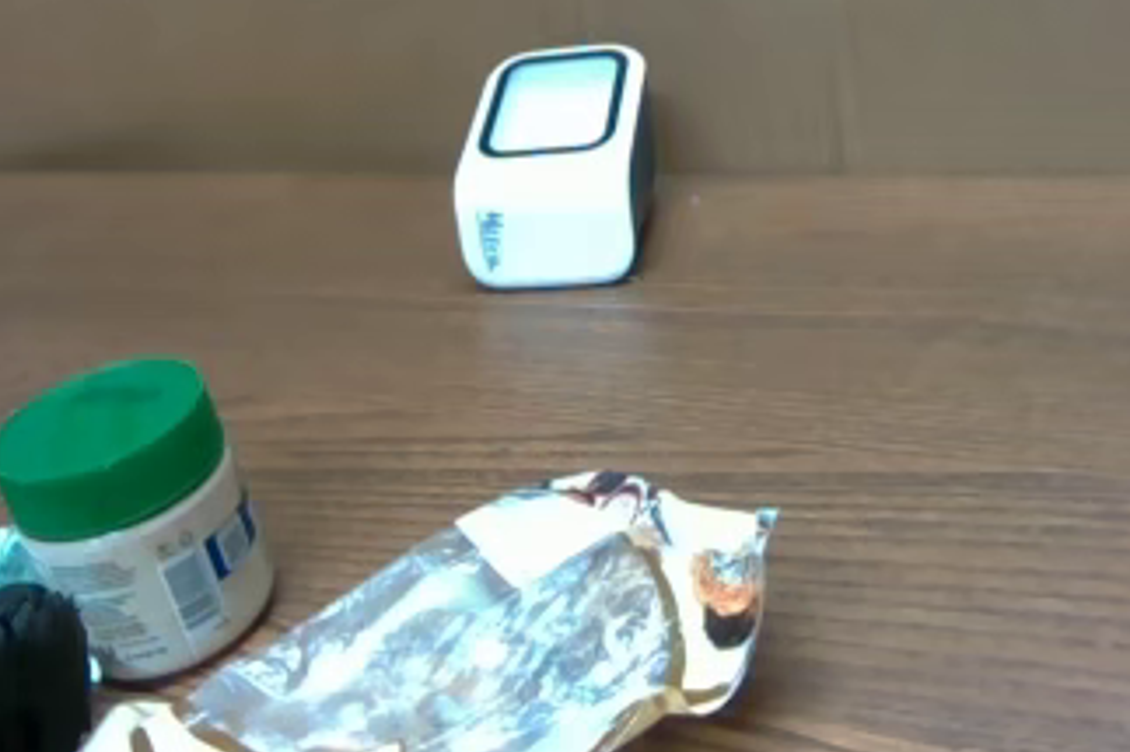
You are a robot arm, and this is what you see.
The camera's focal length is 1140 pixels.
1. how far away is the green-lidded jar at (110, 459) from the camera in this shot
0.329 metres.
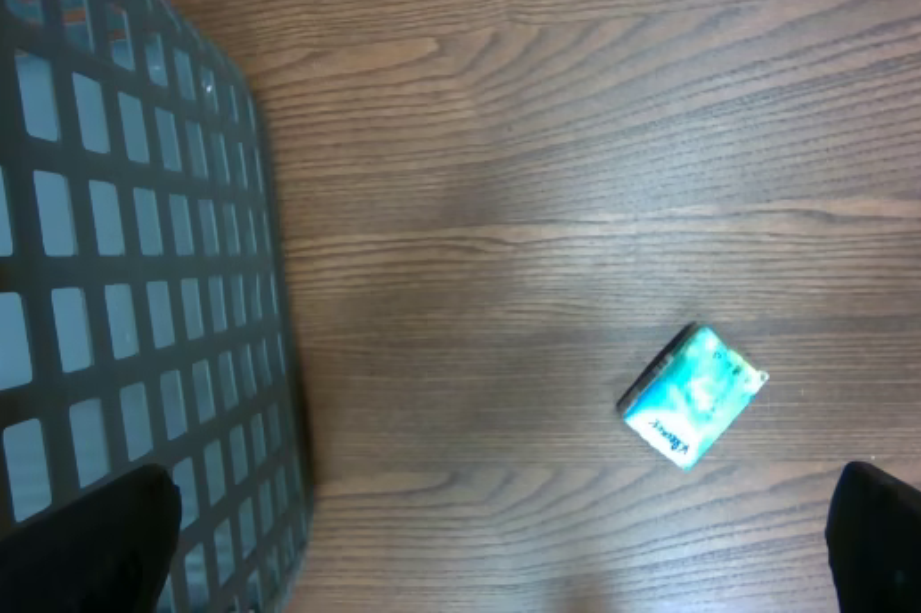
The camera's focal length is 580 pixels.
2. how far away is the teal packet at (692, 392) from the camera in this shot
0.336 metres.
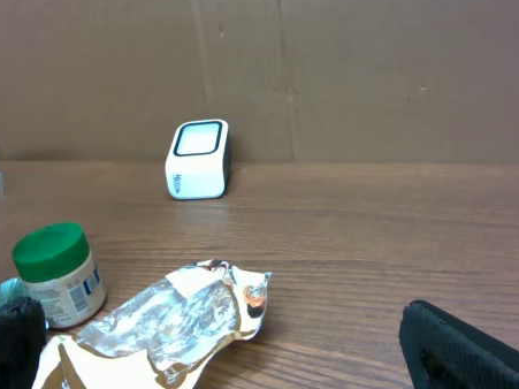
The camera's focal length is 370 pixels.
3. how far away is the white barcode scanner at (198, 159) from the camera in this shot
0.551 metres.
